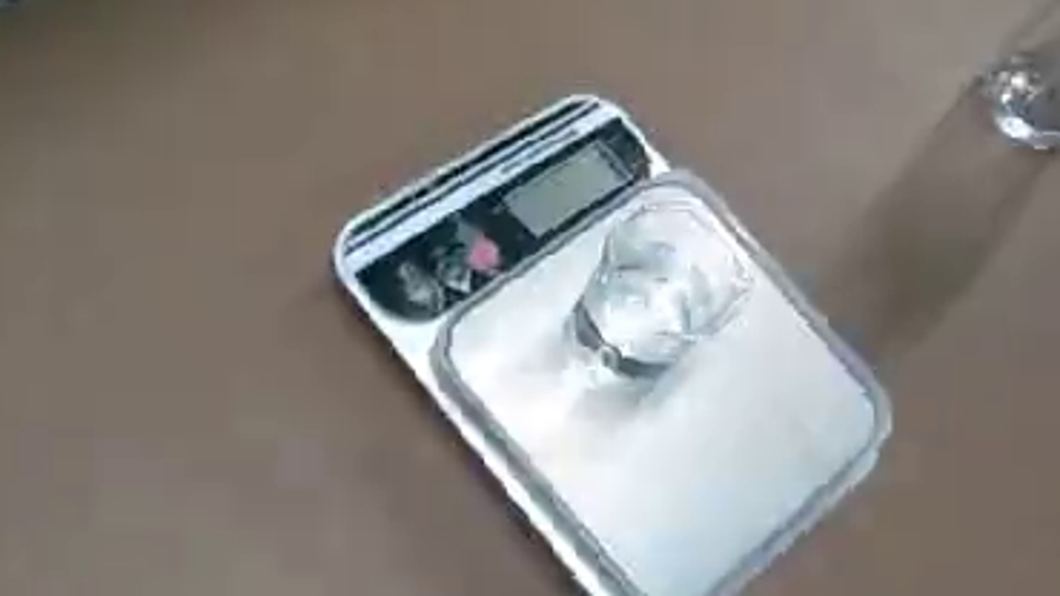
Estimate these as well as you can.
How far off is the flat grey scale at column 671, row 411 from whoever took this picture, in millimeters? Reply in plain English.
The flat grey scale at column 671, row 411 is at a depth of 432 millimeters.
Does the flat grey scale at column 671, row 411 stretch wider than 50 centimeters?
No
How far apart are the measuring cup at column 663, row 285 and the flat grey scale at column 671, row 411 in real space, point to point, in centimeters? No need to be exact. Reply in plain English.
Taking depth into account, the measuring cup at column 663, row 285 and the flat grey scale at column 671, row 411 are 5 centimeters apart.
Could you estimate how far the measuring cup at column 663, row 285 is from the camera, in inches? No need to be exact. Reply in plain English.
The measuring cup at column 663, row 285 lies at roughly 17 inches from the camera.
